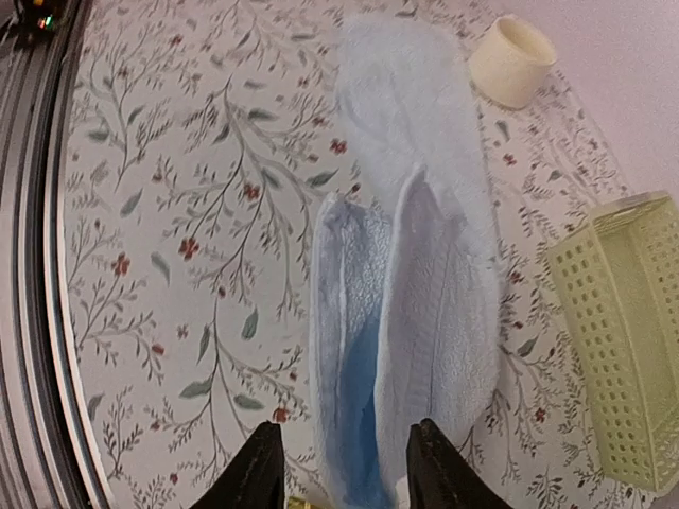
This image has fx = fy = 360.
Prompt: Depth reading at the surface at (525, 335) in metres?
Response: 0.309 metres

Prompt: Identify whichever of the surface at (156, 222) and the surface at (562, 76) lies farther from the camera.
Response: The surface at (562, 76)

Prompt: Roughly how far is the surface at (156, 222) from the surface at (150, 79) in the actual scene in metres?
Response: 0.184 metres

